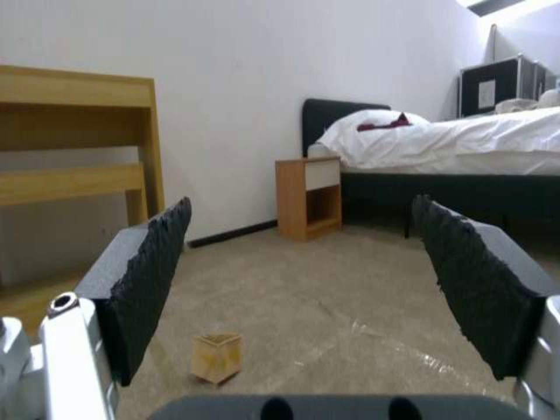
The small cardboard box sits 32in from the camera.
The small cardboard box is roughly 6in across.
